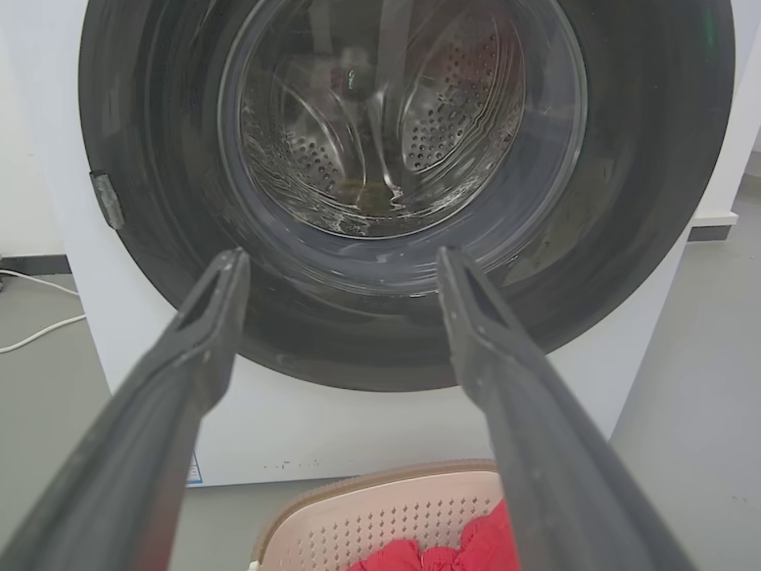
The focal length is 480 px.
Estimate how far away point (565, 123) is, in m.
0.407
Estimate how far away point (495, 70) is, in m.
0.425
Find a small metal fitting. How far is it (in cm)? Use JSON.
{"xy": [106, 201], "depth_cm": 37.8}
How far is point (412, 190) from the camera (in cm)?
49.4
